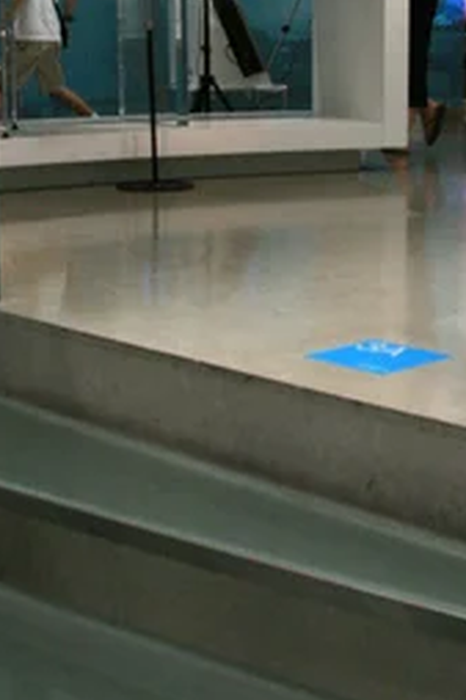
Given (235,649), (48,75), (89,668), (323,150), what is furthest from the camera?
(48,75)

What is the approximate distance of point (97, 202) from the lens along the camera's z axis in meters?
5.40

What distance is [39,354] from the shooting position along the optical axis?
3226 mm

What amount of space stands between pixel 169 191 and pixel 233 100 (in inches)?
121

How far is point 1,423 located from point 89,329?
0.28 meters

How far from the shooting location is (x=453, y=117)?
31.2 ft

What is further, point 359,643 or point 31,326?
point 31,326

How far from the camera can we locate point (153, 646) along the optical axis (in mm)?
2524

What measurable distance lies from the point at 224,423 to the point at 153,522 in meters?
0.33

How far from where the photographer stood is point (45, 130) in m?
6.07

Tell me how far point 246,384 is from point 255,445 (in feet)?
0.39

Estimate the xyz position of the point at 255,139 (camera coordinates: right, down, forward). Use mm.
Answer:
(91, -876, 5941)

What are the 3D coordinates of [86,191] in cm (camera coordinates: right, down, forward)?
(-59, -64, 577)

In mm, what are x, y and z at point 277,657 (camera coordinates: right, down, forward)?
(85, 596, 2840)

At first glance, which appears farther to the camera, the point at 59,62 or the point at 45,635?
the point at 59,62

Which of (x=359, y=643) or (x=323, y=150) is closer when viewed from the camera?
(x=359, y=643)

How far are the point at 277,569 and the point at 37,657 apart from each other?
451mm

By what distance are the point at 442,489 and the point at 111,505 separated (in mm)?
603

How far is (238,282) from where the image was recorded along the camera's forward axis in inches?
145

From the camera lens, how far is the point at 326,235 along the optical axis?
450 cm

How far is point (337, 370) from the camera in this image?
9.11 feet

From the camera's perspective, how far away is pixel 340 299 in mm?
3482

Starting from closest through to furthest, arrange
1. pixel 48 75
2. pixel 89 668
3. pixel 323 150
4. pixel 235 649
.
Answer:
pixel 89 668
pixel 235 649
pixel 323 150
pixel 48 75
